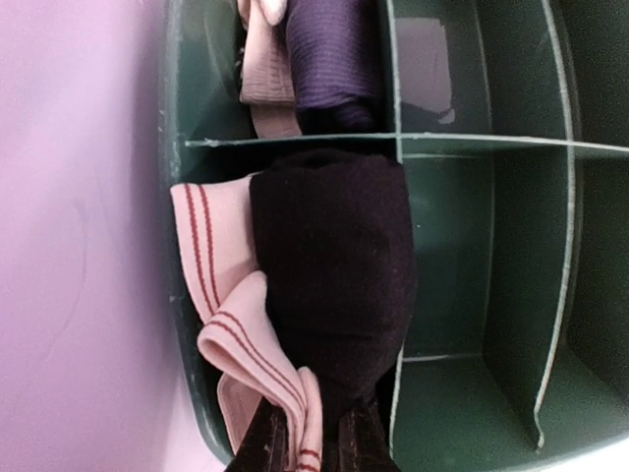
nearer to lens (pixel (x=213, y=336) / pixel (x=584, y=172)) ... pixel (x=213, y=336)
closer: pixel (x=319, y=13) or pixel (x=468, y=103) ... pixel (x=319, y=13)
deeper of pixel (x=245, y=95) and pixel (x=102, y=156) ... pixel (x=245, y=95)
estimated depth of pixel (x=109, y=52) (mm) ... 78
